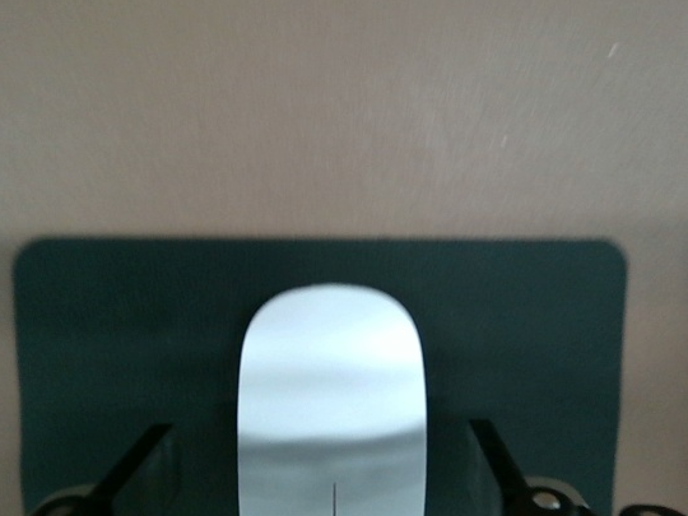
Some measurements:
1. In this picture, how far from the camera is the white mouse located at (333, 407) in centimetres?
16.1cm
2. Taking 7.1cm as the threshold, is point (358, 187) beyond it from the camera?
yep
3. What depth would a depth sensor at the camera report for point (49, 219) in centimetres?
15.6cm
4. Work out whether point (642, 70) or point (524, 515) is the more distant one.
point (642, 70)
5. How far apart are point (148, 259) and the white mouse located at (333, 407) in real space, point to point in centimetres?
7.6cm
6. How far back from the lens is point (140, 269) in centimetres?
16.1cm
7. Compute the norm of the vector from point (642, 70) to point (358, 187). Give it in centimetres.
10.7cm
